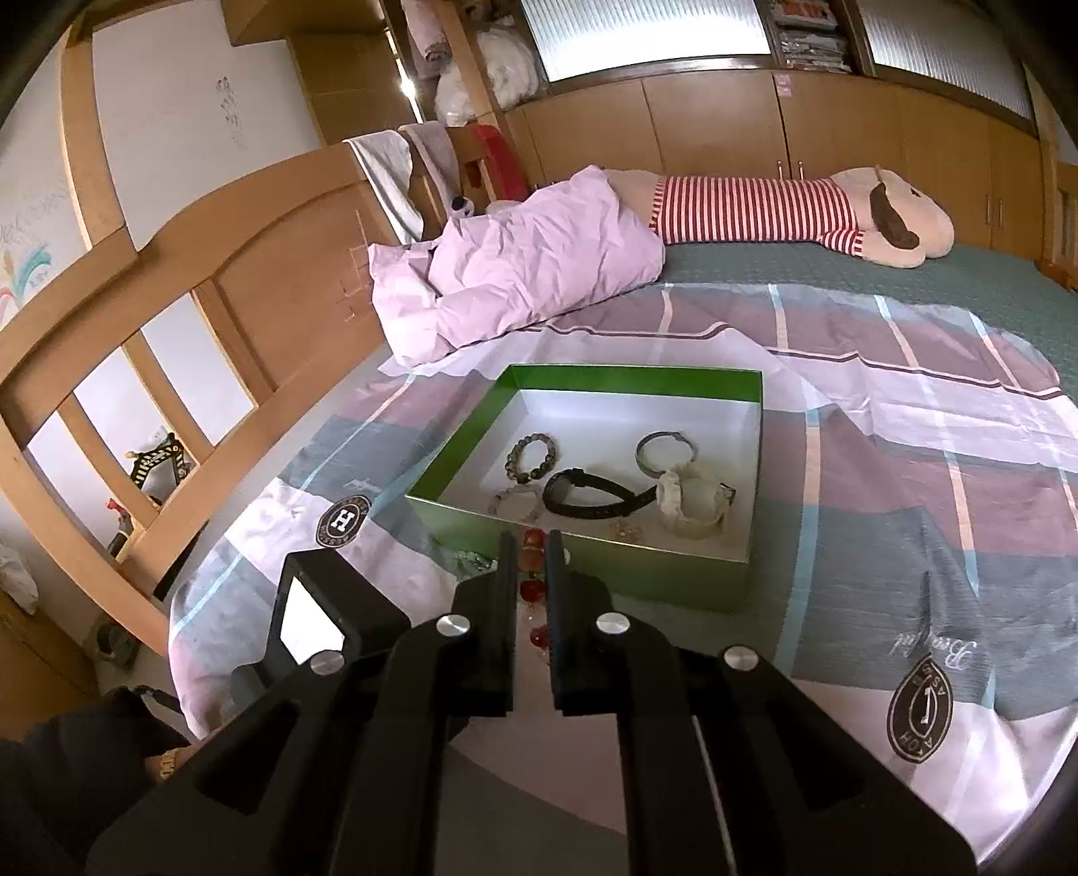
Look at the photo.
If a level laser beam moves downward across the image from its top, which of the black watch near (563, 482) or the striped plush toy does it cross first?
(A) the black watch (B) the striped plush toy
B
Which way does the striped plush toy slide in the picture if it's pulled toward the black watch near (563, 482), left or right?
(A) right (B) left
B
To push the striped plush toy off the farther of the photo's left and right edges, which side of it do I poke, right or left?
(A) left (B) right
B
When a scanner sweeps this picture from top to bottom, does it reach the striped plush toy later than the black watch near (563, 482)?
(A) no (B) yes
A
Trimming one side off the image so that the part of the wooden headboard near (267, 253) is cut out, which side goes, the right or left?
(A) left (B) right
A
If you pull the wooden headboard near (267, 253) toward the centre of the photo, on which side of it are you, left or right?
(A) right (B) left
A
